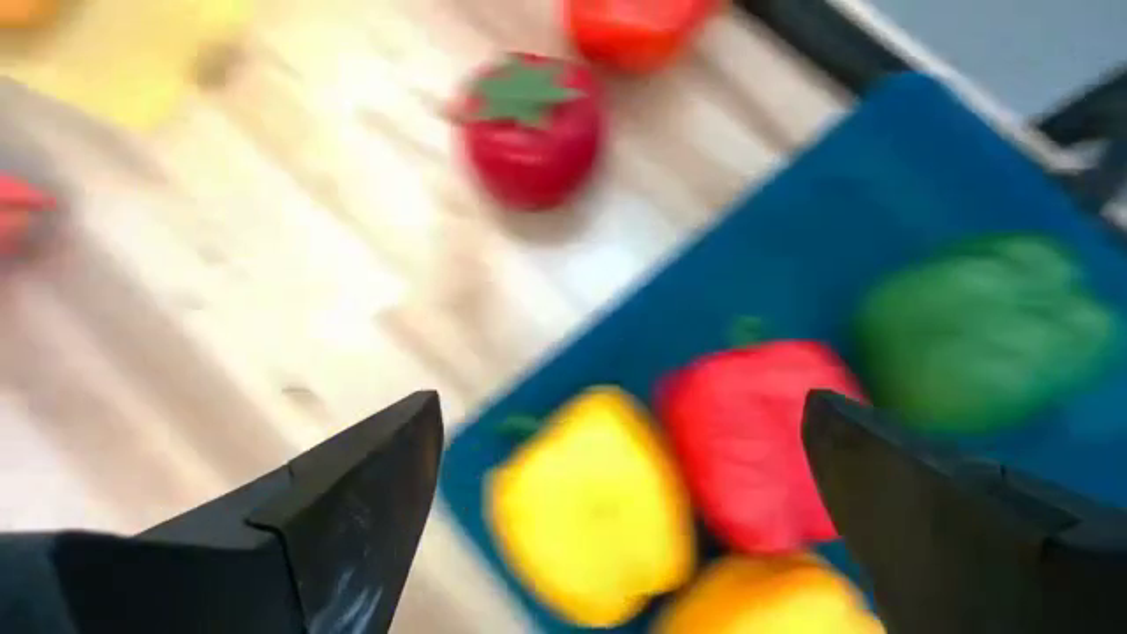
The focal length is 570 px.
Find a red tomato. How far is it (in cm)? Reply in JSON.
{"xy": [534, 111], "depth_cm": 22.5}
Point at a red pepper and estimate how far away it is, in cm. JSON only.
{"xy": [729, 398], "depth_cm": 20.7}
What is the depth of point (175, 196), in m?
0.30
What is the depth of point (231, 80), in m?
0.31
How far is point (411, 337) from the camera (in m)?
0.28
